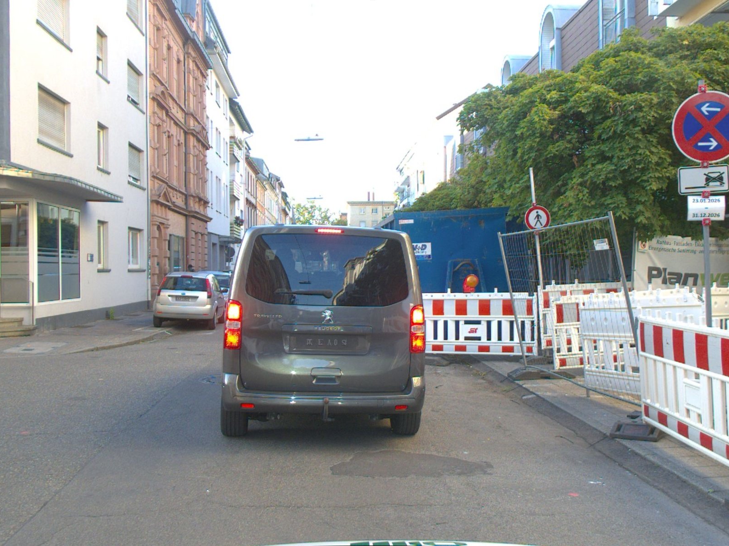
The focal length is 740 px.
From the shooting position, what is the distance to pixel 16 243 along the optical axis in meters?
21.0

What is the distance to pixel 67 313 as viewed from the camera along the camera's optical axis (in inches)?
753

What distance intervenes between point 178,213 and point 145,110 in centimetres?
677

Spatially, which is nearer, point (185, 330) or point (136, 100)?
point (185, 330)

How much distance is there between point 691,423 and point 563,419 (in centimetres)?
198

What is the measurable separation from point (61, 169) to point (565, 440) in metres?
15.9

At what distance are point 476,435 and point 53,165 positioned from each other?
15.0 m

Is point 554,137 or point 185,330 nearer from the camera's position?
point 554,137

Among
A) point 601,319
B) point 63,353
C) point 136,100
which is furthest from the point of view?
point 136,100

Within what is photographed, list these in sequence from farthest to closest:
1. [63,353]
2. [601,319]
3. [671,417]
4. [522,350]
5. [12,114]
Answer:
[12,114]
[63,353]
[522,350]
[601,319]
[671,417]

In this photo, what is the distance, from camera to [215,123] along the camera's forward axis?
44.9 meters

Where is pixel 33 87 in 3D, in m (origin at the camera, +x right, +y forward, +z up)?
(-7.70, 17.13, 4.13)

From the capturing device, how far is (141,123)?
26.9 m

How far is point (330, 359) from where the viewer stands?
20.7 feet

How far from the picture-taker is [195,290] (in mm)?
19525

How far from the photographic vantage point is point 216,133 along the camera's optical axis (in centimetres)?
4571

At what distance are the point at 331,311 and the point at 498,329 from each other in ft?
27.4

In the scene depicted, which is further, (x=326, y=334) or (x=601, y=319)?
(x=601, y=319)

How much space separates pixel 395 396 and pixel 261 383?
1.15m

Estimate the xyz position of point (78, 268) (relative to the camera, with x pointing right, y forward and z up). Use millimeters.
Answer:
(-7797, 20107, 118)

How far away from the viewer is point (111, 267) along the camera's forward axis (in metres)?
23.3

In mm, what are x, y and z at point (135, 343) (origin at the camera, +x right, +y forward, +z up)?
(-4963, 15982, -1459)

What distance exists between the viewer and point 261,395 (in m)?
6.19
